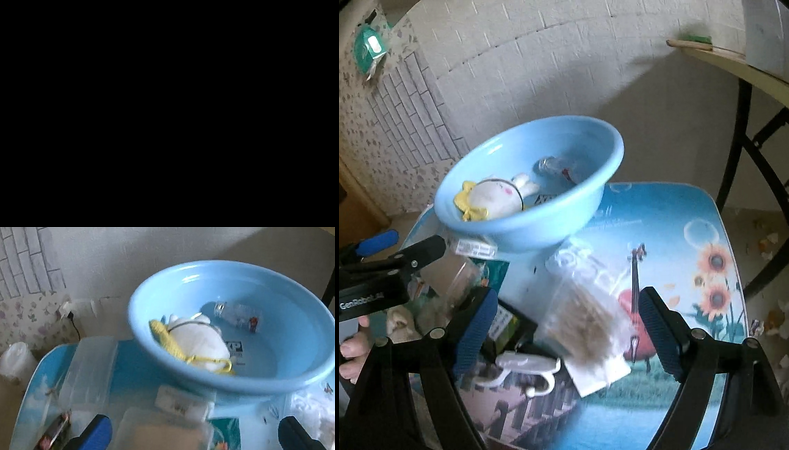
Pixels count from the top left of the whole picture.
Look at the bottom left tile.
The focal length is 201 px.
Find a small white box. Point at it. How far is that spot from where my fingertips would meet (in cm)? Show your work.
Where the fingertips would meet: pixel (192, 412), depth ≈ 13.1 cm
Small white box: pixel (182, 402), depth ≈ 17.0 cm
Forward = object depth − fingertip depth = 17.0 − 13.1 = 3.9 cm
Right of the fingertips ≈ -0.9 cm
Down from the fingertips ≈ 0.2 cm
Total distance = √(forward² + right² + down²) = √(3.9² + (-0.9)² + 0.2²) = 4.0 cm
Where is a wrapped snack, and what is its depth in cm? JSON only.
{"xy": [55, 431], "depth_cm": 17.7}
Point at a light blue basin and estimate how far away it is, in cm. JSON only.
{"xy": [316, 377], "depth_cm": 14.7}
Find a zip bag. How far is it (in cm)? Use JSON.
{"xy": [88, 370], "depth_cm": 22.8}
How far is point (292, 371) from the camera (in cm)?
23.4
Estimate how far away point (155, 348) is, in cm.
16.2
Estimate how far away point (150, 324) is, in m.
0.21
